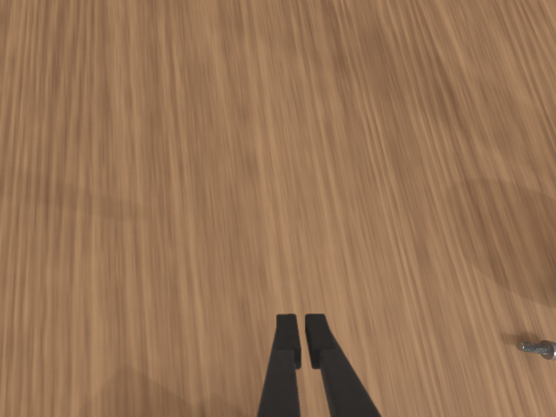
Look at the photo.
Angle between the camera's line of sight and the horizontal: 74 deg
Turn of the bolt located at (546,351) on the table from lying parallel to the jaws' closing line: 9 deg
